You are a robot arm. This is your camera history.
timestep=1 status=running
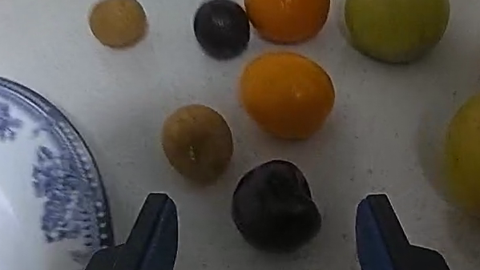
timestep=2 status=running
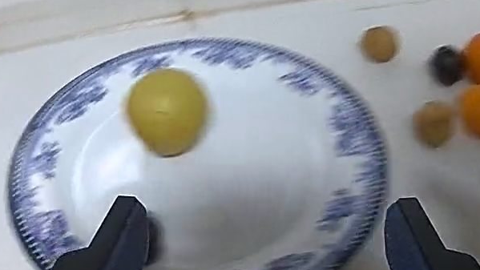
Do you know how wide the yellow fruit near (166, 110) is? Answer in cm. 5
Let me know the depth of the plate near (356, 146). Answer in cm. 28
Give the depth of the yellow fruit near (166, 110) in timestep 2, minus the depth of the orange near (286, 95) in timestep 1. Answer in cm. 9
